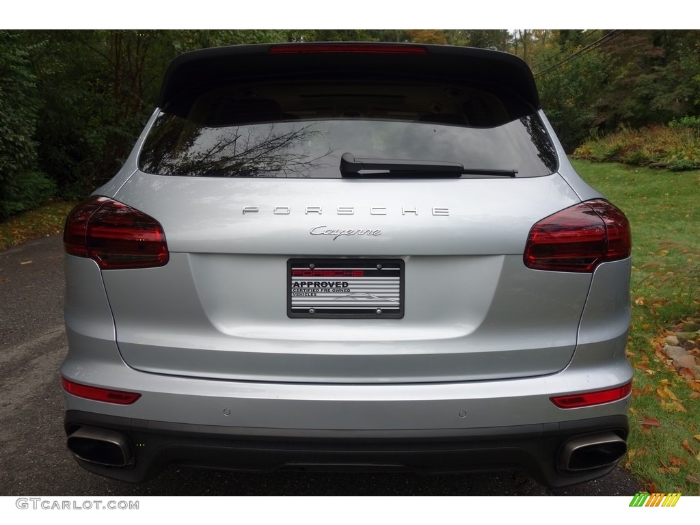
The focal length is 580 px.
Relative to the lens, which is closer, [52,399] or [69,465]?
[69,465]

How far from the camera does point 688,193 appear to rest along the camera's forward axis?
48.0 ft

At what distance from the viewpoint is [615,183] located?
1841 centimetres

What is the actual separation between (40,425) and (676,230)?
10150 millimetres

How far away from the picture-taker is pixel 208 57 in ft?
7.83

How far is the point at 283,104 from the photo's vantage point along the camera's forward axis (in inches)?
91.8

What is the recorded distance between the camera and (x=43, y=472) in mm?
2930

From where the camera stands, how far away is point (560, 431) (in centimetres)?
200

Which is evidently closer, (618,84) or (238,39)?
(238,39)

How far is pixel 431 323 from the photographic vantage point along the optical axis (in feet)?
6.45

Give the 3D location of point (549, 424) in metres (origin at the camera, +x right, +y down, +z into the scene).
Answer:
(0.68, 0.55, 1.99)

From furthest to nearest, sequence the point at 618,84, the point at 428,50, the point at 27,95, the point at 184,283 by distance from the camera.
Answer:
the point at 618,84, the point at 27,95, the point at 428,50, the point at 184,283

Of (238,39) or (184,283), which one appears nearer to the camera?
(184,283)

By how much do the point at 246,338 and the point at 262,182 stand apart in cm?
54

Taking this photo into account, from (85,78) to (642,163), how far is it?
18448 millimetres

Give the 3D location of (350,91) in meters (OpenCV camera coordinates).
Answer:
(0.00, -0.70, 2.40)

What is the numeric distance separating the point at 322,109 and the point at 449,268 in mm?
844

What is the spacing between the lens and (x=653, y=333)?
4.91m

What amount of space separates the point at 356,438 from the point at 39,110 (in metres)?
15.0

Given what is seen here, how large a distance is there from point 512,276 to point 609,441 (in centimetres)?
73

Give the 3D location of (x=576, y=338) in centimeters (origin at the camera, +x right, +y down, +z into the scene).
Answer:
(78, 26, 201)

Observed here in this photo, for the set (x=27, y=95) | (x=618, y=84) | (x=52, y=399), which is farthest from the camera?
(x=618, y=84)

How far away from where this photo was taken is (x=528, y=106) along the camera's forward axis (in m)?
2.43
